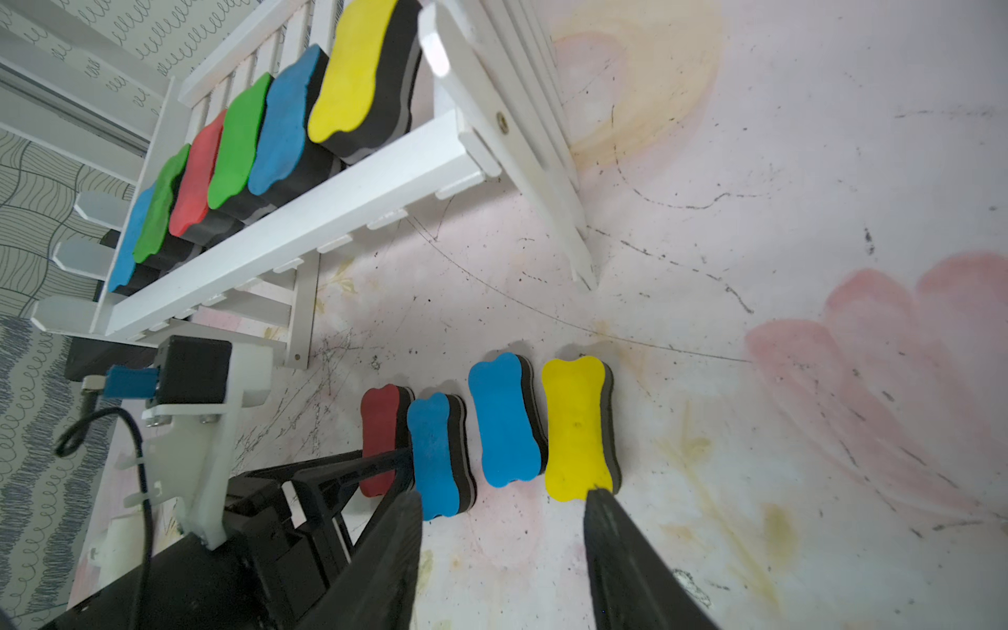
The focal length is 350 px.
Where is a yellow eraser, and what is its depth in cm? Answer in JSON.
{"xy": [583, 466], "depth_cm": 18.5}
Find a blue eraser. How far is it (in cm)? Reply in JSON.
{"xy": [512, 438], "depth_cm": 20.8}
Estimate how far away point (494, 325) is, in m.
0.257
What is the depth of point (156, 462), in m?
0.158
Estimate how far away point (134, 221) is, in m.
0.233
